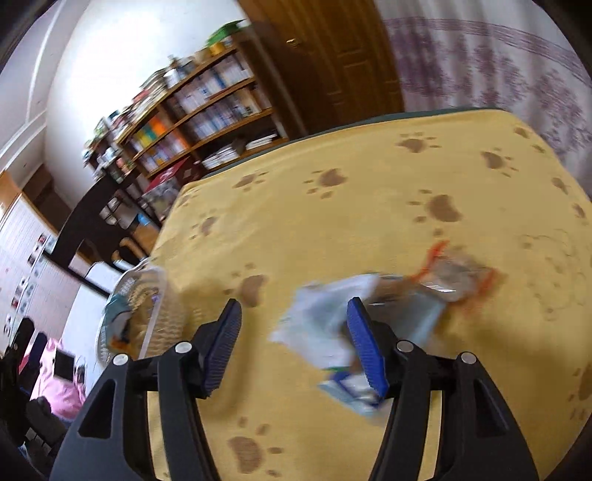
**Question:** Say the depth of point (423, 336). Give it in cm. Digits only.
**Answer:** 15.2

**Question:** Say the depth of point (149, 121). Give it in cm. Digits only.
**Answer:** 153.1

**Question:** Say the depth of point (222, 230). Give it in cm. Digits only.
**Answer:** 36.2

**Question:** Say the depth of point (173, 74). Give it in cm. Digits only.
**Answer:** 114.3

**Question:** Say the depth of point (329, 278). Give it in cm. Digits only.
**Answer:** 24.2

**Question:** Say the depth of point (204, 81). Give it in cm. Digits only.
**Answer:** 121.7

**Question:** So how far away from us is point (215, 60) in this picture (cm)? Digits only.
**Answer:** 102.7

